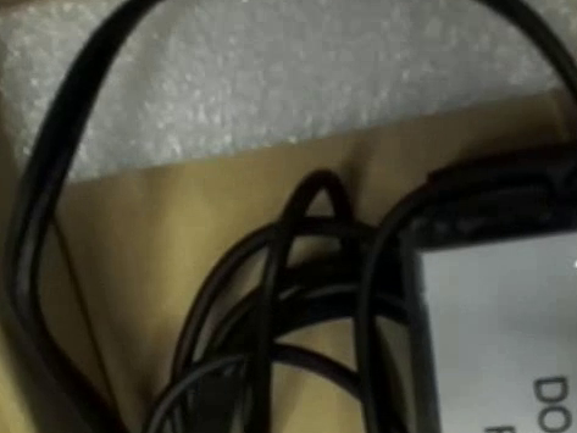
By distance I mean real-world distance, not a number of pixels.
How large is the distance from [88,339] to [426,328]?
7.7 centimetres

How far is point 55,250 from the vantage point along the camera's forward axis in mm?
184

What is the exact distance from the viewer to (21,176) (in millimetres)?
181

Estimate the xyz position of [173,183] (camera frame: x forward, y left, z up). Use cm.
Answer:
(18.6, 2.3, 0.6)

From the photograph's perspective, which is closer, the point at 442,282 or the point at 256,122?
the point at 442,282

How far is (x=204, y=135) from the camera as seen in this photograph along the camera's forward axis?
18.4cm

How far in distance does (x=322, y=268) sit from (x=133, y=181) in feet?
0.14

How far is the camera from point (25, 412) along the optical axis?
0.515 feet

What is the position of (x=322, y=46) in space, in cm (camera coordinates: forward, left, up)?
(18.1, -0.7, 3.3)

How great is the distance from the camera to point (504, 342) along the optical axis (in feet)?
0.48

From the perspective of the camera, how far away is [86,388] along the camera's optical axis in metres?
0.17

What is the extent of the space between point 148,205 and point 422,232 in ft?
0.20

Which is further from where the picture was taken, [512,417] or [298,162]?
[298,162]

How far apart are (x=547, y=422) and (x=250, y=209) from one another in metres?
0.07

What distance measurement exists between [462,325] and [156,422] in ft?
0.23

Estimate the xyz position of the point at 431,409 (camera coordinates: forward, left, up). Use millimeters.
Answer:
(148, -24, -32)

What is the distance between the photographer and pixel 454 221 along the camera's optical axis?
0.15m

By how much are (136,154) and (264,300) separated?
1.56 inches

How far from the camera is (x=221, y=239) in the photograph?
0.614ft

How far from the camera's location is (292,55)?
7.14 inches
